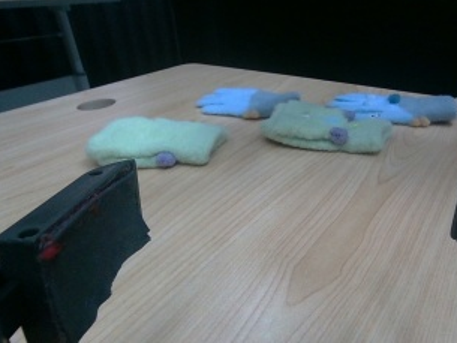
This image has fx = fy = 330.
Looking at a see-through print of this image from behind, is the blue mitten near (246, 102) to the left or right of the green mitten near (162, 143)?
Left.
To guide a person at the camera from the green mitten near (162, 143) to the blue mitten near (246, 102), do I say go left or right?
Right.
